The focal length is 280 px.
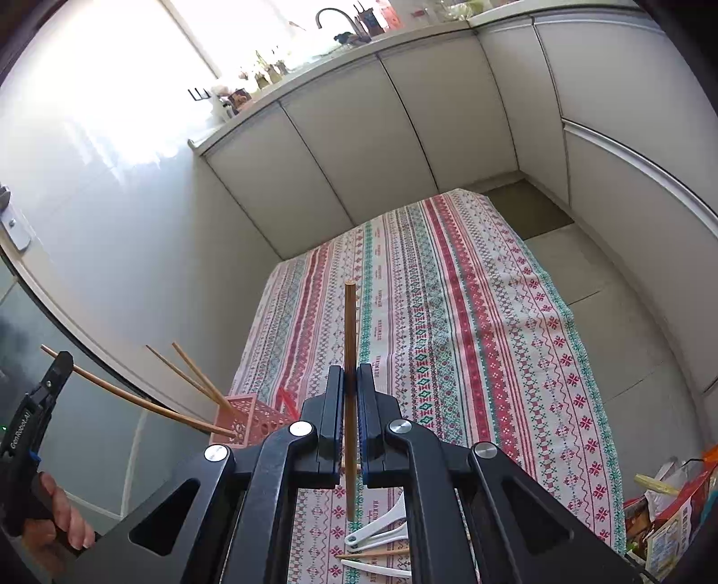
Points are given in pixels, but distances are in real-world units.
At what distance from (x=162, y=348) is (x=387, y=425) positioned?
740 millimetres

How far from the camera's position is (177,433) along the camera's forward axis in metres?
0.45

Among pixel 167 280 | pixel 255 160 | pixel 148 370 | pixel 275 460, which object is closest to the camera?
pixel 275 460

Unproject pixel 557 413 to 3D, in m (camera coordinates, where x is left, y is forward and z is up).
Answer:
(-0.239, 0.234, -0.126)

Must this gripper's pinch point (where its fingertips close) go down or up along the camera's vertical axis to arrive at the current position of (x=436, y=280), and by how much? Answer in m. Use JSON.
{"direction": "up", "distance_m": 0.076}

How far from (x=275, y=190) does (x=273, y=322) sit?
2.382ft

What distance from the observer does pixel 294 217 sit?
118.3 centimetres

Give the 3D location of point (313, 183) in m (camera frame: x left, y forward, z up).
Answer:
(0.154, 1.066, 0.498)

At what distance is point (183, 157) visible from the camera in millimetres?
830

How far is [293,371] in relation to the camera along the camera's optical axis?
481mm

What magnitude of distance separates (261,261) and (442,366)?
1020mm

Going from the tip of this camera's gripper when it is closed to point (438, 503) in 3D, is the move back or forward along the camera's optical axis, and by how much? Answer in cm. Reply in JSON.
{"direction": "back", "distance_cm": 8.1}

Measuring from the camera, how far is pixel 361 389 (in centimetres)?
10.6

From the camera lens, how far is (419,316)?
0.43m

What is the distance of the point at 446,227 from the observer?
1.773 ft

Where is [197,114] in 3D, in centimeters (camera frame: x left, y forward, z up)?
(73.6, 93.8, 90.6)

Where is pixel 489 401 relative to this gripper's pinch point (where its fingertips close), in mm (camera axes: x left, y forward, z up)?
(-168, 161, -82)

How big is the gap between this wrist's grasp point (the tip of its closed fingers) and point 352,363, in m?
0.01

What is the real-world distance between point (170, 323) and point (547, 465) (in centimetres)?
86.1

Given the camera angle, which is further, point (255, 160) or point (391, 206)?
point (391, 206)

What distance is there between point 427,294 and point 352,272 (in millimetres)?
195

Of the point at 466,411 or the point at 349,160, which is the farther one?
the point at 349,160

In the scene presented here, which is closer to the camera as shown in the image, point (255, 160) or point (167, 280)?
point (167, 280)

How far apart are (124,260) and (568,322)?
94.8cm

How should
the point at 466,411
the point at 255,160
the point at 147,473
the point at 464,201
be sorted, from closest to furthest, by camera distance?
the point at 466,411 < the point at 147,473 < the point at 464,201 < the point at 255,160

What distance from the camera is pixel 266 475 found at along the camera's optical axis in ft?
0.19

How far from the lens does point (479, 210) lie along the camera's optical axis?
20.68 inches
